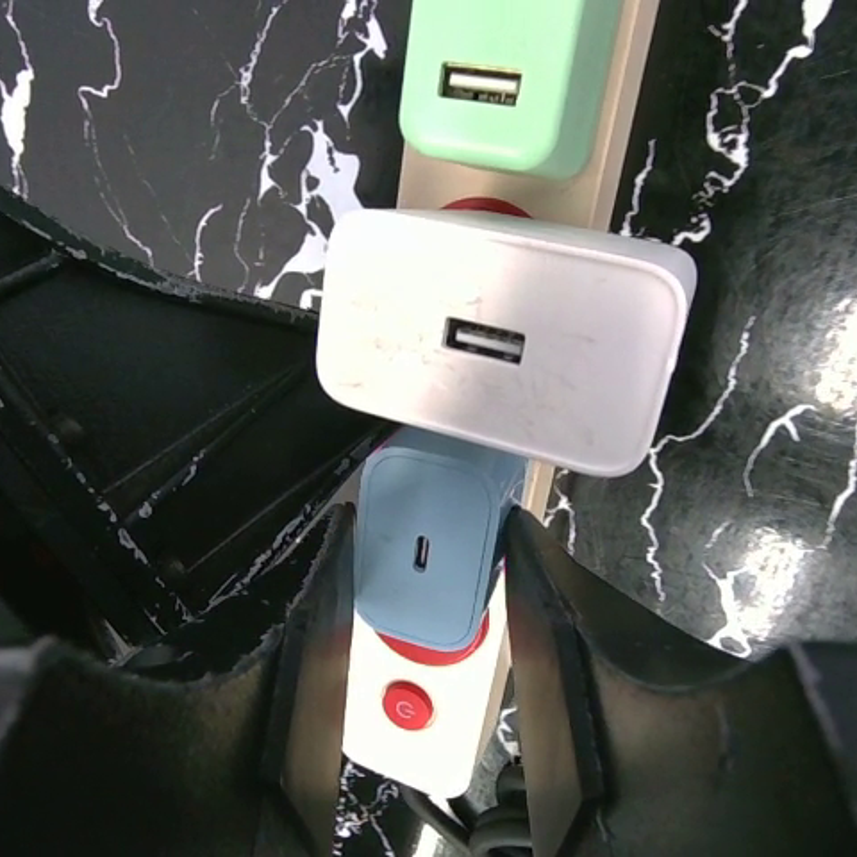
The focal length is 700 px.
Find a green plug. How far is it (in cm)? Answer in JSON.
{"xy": [506, 75], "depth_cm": 10.7}
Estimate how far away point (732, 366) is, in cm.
17.4
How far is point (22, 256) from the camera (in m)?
0.10
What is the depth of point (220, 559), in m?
0.12
